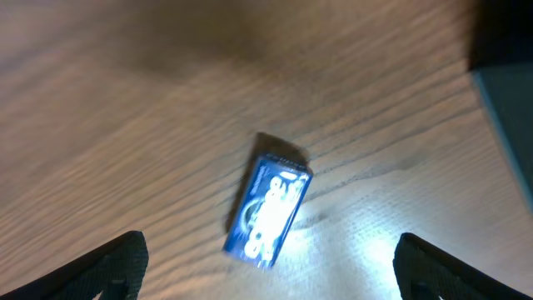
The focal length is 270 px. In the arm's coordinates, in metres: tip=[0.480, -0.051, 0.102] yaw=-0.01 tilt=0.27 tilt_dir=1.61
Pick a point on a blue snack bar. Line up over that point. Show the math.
Blue snack bar: pixel (280, 178)
Going straight down, the gripper lands at: (269, 176)
Error right in the image: about 0.008 m
Error up in the image: about -0.001 m
Image right, in the arm's axes = (cos(yaw), sin(yaw)) = (cos(-0.01), sin(-0.01)) = (1.000, -0.010)
Image up, in the arm's axes = (-sin(yaw), cos(yaw)) = (0.010, 1.000)
Move = error right * image right + error up * image up = 0.008 * (1.000, -0.010) + (-0.001) * (0.010, 1.000) = (0.008, -0.001) m
Target = tip + move = (0.480, -0.051) + (0.008, -0.001) = (0.488, -0.052) m
Length of the move = sqrt(0.008^2 + (-0.001)^2) = 0.008 m
Lined up before the move (within 0.02 m)? 0.008 < 0.02, so yes
